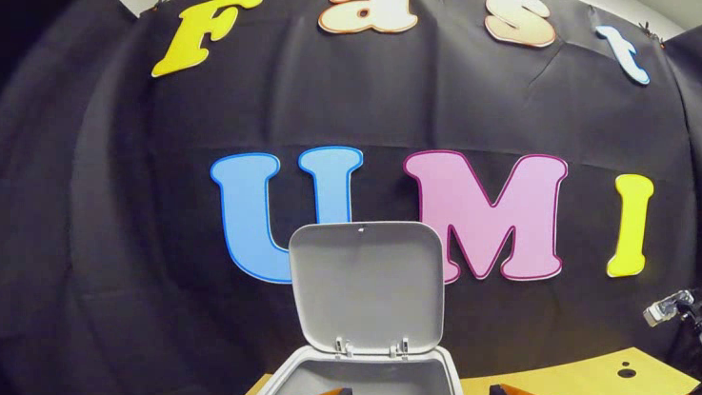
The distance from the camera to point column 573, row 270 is 54 cm.
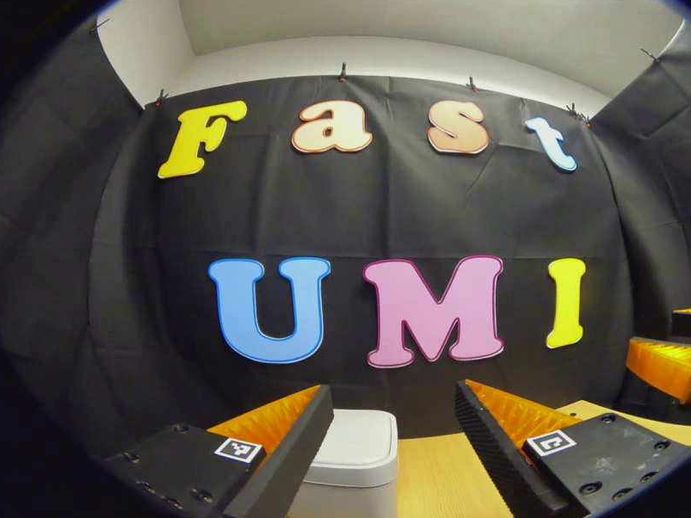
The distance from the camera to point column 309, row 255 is 68 cm.
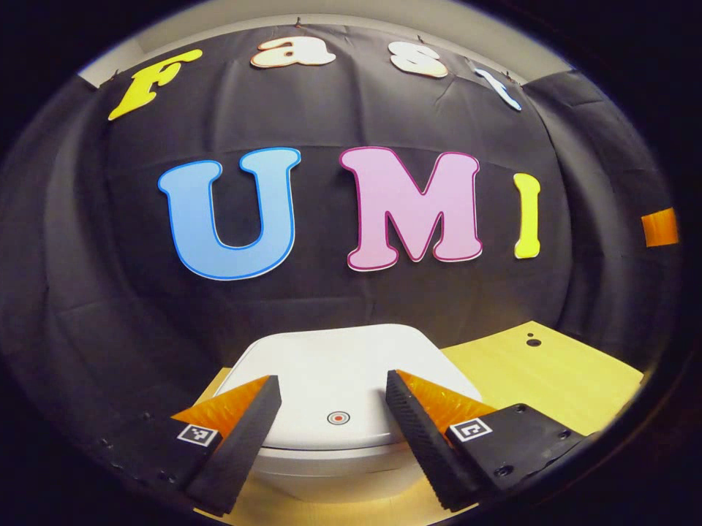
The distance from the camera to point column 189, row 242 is 44 cm.
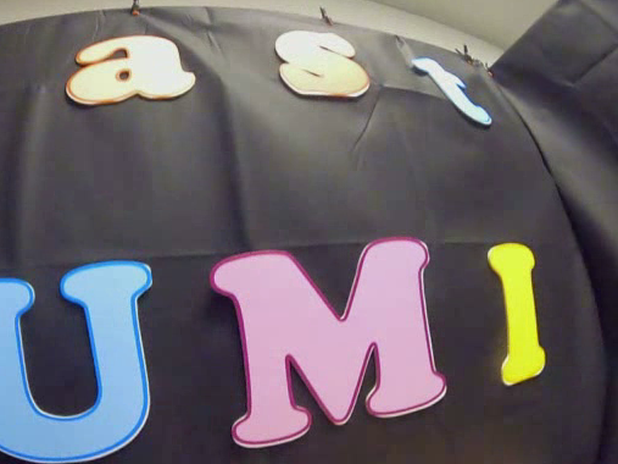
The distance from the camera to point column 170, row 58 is 64 cm.
